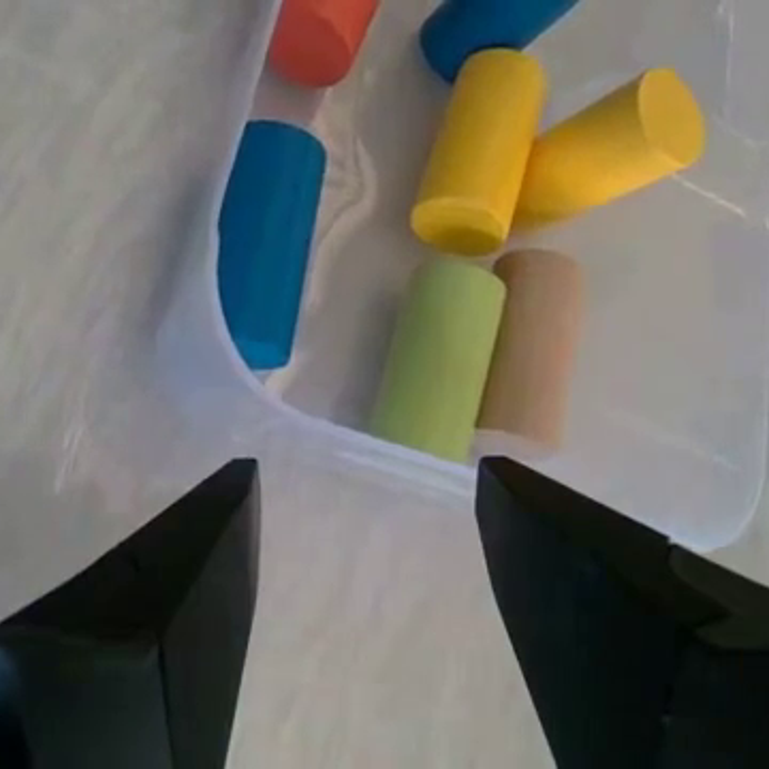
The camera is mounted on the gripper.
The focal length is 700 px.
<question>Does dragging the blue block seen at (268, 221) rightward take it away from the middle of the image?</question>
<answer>No</answer>
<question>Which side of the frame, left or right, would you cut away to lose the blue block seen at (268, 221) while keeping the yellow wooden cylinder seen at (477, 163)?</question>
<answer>Left</answer>
